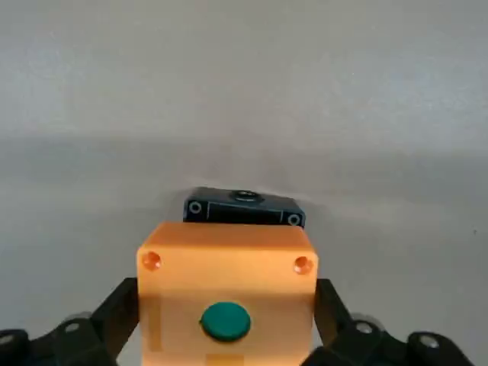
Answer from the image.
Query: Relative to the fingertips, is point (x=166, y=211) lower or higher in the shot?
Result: higher
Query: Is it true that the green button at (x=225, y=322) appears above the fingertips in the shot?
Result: no
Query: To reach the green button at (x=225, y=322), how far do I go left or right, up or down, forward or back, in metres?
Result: 0.000m left / 0.005m down / 0.028m back
